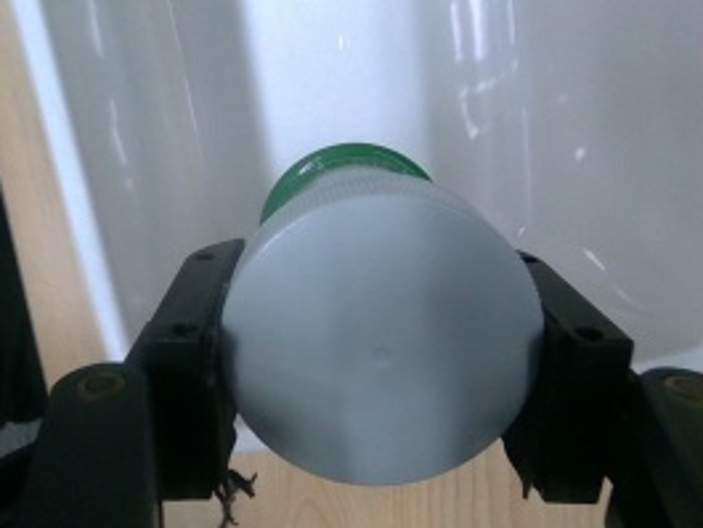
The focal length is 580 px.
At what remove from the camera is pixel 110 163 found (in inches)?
10.07

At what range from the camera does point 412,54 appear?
0.875 ft

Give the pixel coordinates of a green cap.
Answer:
[351, 152]

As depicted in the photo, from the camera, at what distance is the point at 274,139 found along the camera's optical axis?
0.885ft

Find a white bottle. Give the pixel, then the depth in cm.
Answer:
[378,348], 8.1 cm

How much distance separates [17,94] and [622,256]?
11.87 inches

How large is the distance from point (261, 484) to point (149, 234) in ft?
0.484

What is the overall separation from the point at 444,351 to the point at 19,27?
25.5 centimetres

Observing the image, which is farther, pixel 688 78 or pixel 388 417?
pixel 688 78

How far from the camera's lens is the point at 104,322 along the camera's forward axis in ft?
0.919

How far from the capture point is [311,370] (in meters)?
0.082

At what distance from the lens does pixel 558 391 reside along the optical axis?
8.0 cm

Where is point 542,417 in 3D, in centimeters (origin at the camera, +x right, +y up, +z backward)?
(2.6, -2.1, -8.2)

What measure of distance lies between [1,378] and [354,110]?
24.6 centimetres

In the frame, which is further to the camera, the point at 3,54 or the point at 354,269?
the point at 3,54

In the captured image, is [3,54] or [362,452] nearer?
[362,452]

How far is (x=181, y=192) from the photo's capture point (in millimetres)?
269

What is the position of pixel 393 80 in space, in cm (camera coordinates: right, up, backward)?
(1.9, 8.5, -26.9)

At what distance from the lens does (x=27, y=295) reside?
274 mm
